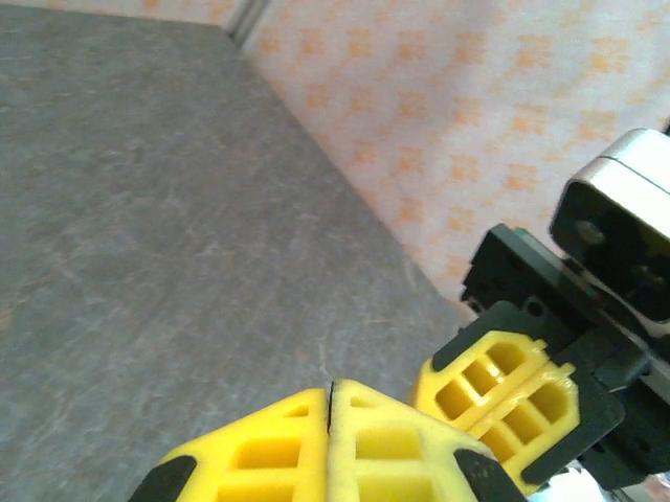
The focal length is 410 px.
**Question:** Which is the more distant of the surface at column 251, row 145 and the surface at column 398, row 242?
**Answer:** the surface at column 398, row 242

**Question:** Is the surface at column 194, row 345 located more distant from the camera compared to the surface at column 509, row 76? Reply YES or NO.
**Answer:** NO

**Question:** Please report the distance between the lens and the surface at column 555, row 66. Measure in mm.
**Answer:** 595mm

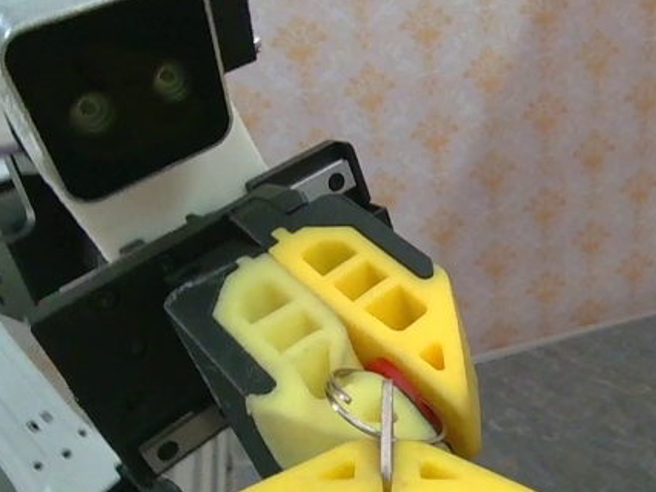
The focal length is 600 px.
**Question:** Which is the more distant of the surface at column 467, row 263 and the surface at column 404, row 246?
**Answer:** the surface at column 467, row 263

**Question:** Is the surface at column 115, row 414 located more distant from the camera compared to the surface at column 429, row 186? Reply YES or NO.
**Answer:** NO

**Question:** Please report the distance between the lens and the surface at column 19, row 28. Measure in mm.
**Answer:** 112mm

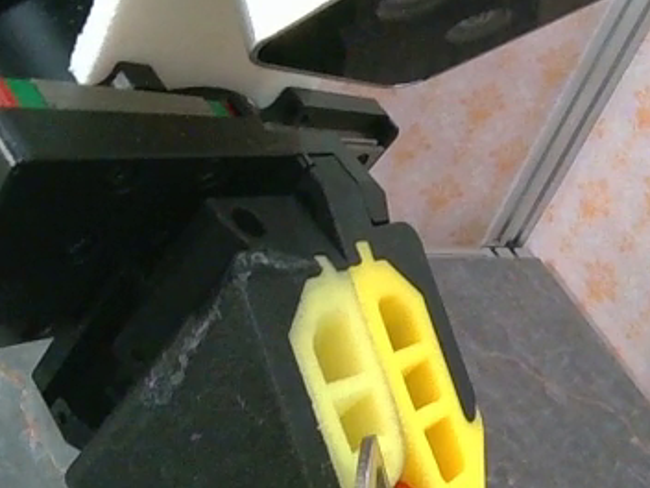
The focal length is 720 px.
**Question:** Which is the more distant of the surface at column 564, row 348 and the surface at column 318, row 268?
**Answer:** the surface at column 564, row 348

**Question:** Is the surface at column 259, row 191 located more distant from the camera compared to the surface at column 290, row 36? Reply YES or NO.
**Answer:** YES

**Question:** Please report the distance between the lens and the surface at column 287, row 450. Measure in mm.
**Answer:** 96mm

